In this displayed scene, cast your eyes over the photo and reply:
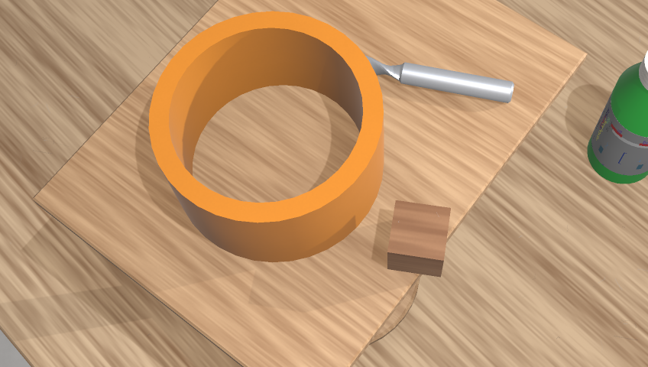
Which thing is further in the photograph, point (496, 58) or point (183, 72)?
point (496, 58)

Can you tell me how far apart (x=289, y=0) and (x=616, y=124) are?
23.8 cm

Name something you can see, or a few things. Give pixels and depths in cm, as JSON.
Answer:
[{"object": "cube", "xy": [418, 238], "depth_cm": 36.2}]

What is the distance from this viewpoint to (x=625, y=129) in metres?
0.557

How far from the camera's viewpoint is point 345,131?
0.407 meters

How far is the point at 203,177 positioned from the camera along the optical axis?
15.85 inches

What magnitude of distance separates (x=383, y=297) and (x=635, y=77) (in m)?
0.247

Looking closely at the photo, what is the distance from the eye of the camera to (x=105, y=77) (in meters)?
0.677

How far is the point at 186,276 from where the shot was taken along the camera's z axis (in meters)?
0.386

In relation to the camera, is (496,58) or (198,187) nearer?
(198,187)

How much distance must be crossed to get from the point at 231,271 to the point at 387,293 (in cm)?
6.6

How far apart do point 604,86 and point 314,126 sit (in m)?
0.316

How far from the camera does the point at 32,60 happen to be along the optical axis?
686mm

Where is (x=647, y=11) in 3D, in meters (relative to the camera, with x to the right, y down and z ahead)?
(0.235, -0.125, 0.670)

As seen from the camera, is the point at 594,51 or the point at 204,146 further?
the point at 594,51

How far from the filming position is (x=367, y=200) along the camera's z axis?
37.8cm

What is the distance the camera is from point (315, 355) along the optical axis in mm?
370

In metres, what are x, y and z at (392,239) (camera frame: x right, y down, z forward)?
(0.027, 0.022, 0.363)
